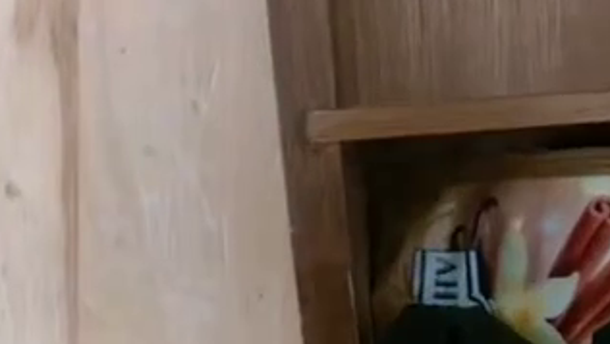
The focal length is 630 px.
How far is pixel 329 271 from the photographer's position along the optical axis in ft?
0.353

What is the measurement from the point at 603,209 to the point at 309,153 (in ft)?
0.162

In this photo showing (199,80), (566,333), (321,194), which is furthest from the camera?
(199,80)

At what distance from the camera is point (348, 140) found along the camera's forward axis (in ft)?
0.350

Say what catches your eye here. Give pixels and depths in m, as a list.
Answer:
- divider (589, 107): 0.094 m

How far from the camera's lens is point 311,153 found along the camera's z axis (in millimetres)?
110

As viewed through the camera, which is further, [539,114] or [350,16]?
[350,16]

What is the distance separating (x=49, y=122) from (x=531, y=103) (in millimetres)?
100

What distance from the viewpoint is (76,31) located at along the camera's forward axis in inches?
5.45

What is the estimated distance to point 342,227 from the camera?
10.7 cm

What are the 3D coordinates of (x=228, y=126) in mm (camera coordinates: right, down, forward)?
(-15, -9, 135)

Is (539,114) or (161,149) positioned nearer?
(539,114)

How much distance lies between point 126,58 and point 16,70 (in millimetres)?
24

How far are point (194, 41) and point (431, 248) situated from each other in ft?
0.219

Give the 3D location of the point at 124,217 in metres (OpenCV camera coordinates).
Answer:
(-0.039, 0.010, 0.141)

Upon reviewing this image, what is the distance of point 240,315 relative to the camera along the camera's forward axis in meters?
0.139

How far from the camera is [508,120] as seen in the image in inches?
3.85

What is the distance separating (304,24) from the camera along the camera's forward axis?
119 mm
